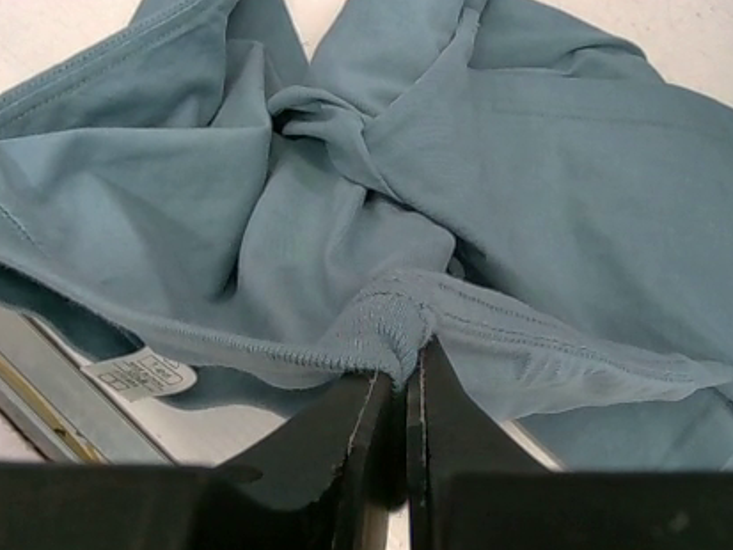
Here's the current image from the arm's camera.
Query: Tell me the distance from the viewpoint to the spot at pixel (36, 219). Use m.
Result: 0.25
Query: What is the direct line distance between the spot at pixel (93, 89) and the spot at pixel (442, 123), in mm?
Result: 148
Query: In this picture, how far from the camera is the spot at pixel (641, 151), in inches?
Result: 13
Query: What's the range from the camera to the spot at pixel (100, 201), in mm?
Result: 273
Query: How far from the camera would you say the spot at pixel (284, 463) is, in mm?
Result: 81
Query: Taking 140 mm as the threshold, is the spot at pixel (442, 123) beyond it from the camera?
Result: Yes
